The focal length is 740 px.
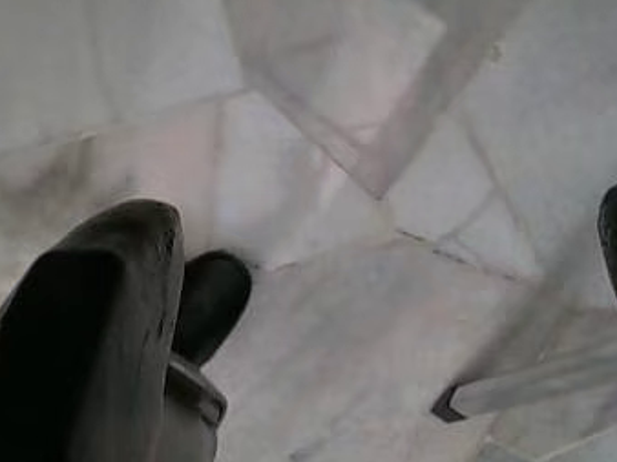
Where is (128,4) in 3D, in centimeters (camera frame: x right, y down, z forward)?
(-15.5, -19.5, 61.9)

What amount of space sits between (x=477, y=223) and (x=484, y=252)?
0.026 meters

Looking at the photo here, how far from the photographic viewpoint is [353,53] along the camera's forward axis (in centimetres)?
63.3

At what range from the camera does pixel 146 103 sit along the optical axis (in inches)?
24.83

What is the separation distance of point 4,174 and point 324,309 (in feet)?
1.004

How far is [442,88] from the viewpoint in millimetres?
639

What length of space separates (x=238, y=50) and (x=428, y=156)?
189mm

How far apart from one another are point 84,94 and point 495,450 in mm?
481

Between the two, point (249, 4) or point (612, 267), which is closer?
point (612, 267)

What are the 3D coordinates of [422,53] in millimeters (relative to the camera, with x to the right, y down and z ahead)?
(98, -153, 636)

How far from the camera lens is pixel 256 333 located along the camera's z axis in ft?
2.159

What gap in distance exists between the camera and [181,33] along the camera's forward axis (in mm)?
624

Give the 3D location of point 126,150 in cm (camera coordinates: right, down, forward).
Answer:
(-15.9, -7.0, 63.6)

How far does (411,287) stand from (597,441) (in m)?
0.216

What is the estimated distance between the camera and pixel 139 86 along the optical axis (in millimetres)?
629

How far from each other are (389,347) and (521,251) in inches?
5.63

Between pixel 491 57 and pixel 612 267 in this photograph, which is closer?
pixel 612 267

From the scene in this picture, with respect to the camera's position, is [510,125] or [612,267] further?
[510,125]

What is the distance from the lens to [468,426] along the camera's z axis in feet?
2.206

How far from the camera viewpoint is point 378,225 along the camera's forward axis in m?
0.650

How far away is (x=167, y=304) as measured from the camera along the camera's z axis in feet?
0.303
